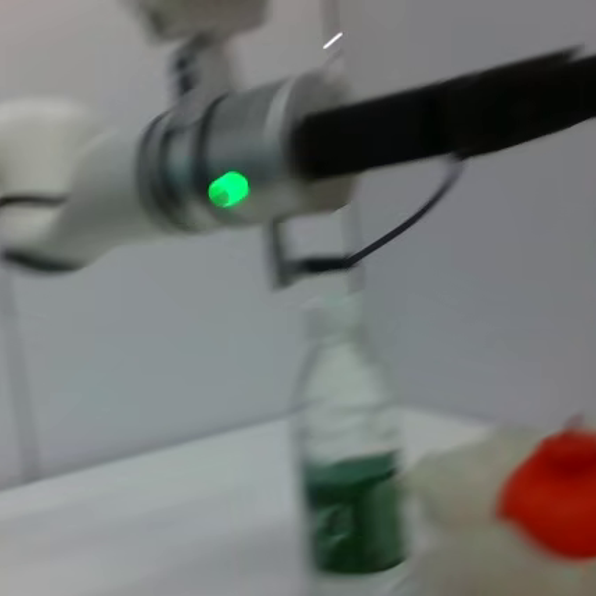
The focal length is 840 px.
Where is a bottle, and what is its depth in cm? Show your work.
Location: (347, 435)
Edge pixels: (300, 464), (398, 454)
Span in pixels = √((398 - 300)² + (464 - 454)²) = 99 px
Physical span ≈ 5.5 cm
Distance from the camera = focal length · physical span / span in pixels = 840 · 5.5 / 99 = 46.7 cm
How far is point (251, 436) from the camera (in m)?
0.93
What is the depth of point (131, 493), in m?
0.79
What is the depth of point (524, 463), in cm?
53.0
